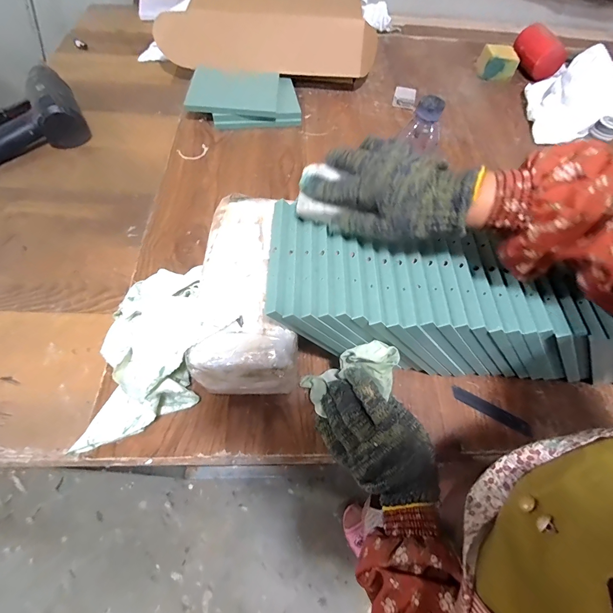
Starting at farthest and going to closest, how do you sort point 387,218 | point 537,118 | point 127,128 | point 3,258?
point 537,118 → point 127,128 → point 3,258 → point 387,218

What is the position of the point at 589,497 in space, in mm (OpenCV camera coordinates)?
(168, 113, 189)

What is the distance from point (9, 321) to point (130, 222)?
8.03 inches

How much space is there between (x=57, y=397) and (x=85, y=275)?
0.17m

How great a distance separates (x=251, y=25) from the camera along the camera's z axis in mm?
640

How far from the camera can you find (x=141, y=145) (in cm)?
59.2

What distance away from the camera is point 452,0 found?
3.001ft

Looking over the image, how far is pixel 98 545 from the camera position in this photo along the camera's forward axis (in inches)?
35.69

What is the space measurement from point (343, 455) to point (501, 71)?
0.92 metres

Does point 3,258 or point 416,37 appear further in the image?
point 416,37

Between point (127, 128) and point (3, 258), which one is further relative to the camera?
point (127, 128)

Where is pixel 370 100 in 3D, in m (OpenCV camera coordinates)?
(0.141, -0.456, 0.711)

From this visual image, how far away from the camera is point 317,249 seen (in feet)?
1.07

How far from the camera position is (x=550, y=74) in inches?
30.43

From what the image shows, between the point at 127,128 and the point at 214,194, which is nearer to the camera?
the point at 214,194

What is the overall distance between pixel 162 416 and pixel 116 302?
176 millimetres

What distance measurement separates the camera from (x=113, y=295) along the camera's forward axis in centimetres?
43.4

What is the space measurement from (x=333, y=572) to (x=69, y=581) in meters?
0.74

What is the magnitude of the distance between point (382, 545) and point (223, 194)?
528mm

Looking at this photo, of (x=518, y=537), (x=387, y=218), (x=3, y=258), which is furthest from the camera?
(x=3, y=258)

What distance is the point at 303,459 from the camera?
35.6 cm

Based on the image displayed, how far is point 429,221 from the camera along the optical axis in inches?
10.97

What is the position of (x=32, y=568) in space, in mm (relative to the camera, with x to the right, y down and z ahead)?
(-739, 707, 865)
